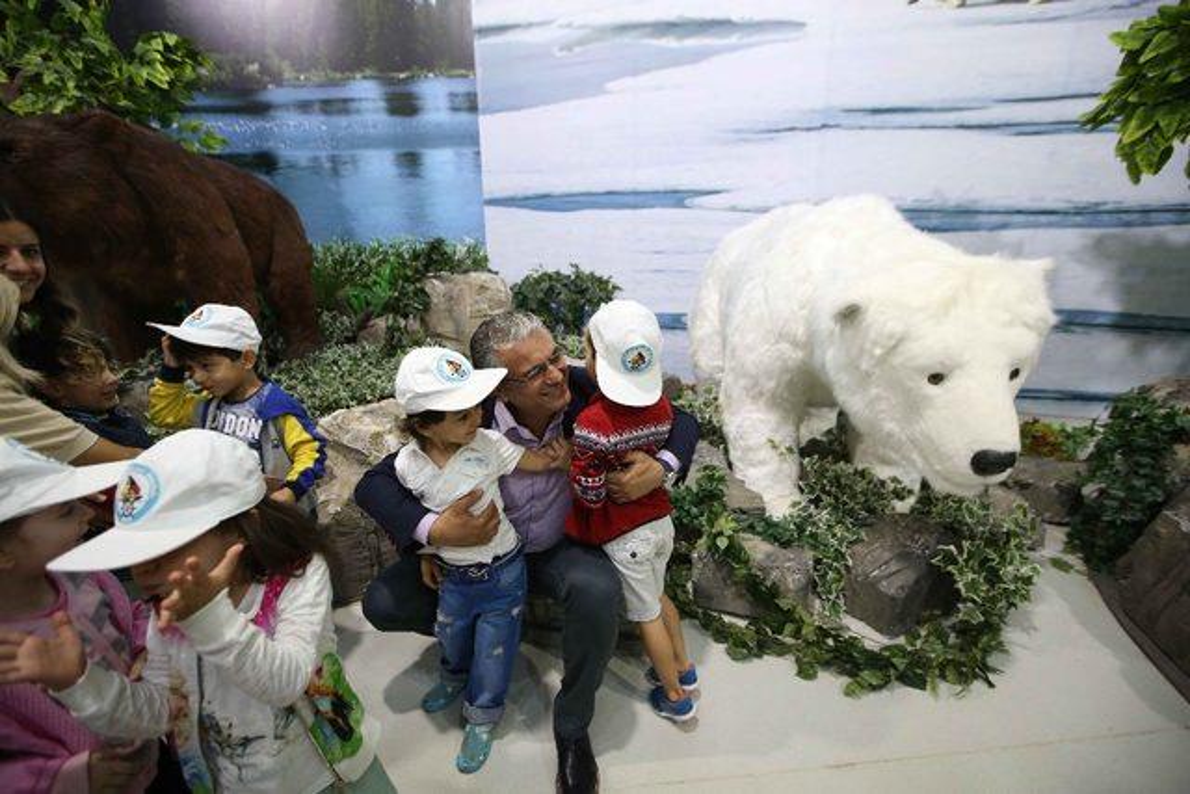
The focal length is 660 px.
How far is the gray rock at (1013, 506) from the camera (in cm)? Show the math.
Edge pixels: (987, 490), (1044, 545)
Real size ~ 34.8 cm
Size in pixels = sqrt((1044 - 987)**2 + (545 - 490)**2) = 79 px
Depth = focal length * real size / size in pixels = 660 * 34.8 / 79 = 290.7 cm
